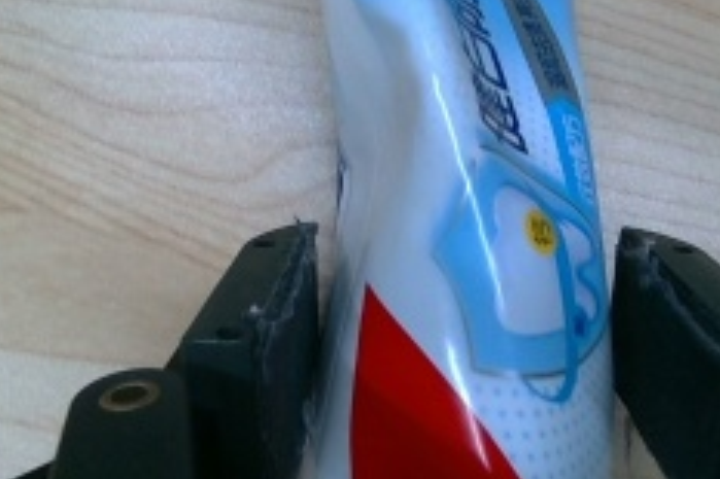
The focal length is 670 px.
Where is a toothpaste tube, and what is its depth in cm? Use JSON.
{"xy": [458, 477], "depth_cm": 7.1}
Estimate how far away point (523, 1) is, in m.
0.084
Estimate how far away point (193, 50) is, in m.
0.117
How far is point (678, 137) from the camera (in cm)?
11.9
